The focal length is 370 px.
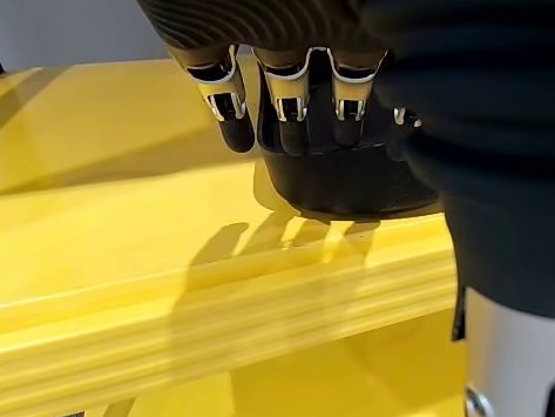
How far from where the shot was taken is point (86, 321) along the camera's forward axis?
13.1 cm

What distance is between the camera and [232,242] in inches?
6.49

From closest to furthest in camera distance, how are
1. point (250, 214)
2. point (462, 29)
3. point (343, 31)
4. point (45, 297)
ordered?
point (462, 29), point (343, 31), point (45, 297), point (250, 214)

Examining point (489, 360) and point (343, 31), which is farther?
point (343, 31)

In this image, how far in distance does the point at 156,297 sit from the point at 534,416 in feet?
0.391

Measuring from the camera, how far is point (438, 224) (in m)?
0.165

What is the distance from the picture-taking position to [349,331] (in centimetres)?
16.6

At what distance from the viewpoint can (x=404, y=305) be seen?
16.7 centimetres

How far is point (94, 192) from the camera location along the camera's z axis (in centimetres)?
21.5

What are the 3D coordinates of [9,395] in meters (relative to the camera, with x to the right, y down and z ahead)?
(-0.091, 0.064, 0.131)

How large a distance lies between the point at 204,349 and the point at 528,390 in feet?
0.373

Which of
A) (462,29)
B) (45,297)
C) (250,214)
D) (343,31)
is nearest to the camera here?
(462,29)

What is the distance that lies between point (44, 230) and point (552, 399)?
0.199 m

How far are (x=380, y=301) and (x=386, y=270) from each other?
0.017 m

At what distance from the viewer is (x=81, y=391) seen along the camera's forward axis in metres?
0.138

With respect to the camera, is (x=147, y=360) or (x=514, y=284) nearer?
(x=514, y=284)

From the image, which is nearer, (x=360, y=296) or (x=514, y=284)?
(x=514, y=284)

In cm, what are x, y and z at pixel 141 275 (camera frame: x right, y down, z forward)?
(-5.1, 2.5, 14.2)

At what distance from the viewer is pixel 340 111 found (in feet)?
0.515

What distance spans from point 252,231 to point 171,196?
5.9 centimetres

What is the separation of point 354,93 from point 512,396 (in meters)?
0.118

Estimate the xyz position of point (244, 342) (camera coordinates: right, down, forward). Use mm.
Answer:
(-13, 55, 149)

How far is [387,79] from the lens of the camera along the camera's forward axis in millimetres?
63
